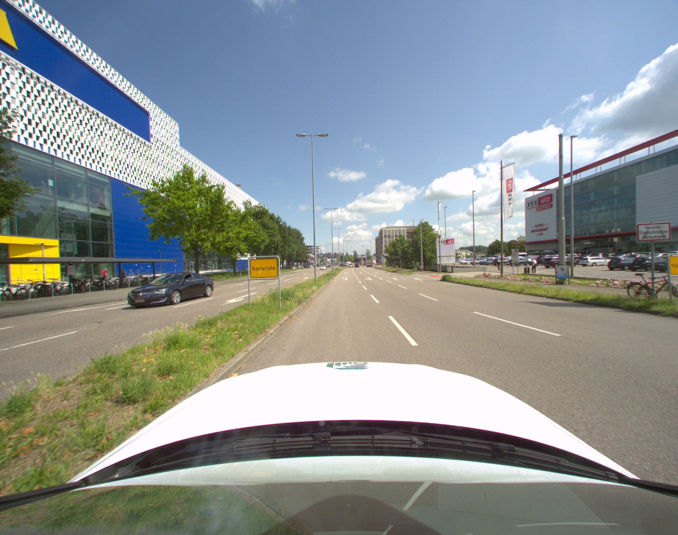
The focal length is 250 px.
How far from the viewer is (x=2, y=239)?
84.6ft

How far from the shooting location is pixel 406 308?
8.70 meters

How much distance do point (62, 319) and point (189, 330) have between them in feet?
26.1

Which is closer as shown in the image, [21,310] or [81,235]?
[21,310]

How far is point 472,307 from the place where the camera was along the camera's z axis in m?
9.04

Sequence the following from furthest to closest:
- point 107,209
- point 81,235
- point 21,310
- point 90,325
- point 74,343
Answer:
point 81,235, point 107,209, point 21,310, point 90,325, point 74,343

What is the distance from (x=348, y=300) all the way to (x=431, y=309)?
11.7ft

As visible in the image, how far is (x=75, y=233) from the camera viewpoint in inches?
1709

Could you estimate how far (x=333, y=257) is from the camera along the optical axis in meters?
48.1

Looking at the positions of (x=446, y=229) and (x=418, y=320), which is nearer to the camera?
(x=418, y=320)

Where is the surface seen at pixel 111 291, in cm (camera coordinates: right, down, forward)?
(-1911, 207, 2087)

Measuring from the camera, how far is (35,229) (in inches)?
1555

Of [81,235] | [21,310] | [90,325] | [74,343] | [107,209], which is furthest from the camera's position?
[81,235]

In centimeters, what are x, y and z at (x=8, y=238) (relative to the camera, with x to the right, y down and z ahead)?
(-3466, -282, 2622)

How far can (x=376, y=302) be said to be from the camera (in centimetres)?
1047

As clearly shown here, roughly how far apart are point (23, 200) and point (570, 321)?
26.3 metres

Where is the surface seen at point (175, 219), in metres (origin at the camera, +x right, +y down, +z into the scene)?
(-19.60, -5.40, 29.60)

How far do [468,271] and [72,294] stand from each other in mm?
44355

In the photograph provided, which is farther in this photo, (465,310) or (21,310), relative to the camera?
(21,310)

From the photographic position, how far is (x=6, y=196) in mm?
11829

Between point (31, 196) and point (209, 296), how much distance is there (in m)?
9.59

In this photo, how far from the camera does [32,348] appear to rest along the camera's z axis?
4751 millimetres

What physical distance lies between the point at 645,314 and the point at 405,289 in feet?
33.5
